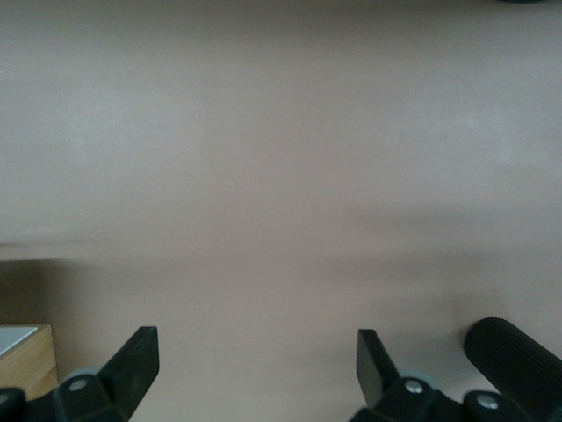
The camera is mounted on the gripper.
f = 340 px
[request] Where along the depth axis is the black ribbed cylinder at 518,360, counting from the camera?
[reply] Approximately 47.9 cm.
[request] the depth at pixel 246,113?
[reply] Roughly 52.0 cm from the viewpoint.
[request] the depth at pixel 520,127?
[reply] It's roughly 53.0 cm from the lens.
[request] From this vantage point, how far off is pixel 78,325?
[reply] 57.0 cm or so.
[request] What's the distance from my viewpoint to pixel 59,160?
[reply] It's about 52.6 cm away.
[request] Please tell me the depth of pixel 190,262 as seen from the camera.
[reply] It's 55.6 cm away.
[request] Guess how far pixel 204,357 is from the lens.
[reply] 58.3 cm, roughly.
